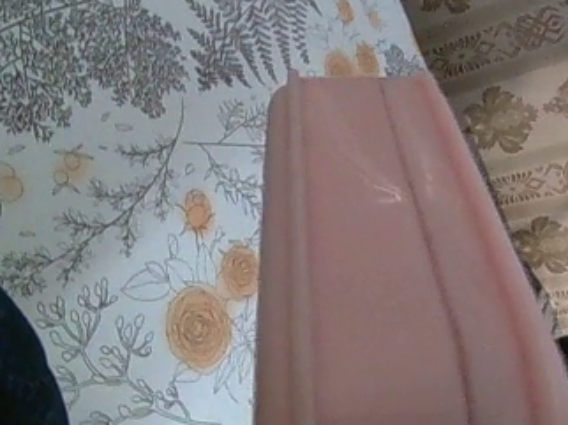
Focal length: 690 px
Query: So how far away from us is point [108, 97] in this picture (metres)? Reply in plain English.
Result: The distance between the lens and point [108, 97] is 0.318 m.
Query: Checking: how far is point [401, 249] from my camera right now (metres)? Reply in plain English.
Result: The distance between the lens and point [401, 249] is 0.084 m.
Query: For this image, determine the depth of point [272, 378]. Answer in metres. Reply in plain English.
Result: The distance from the camera to point [272, 378] is 0.074 m.
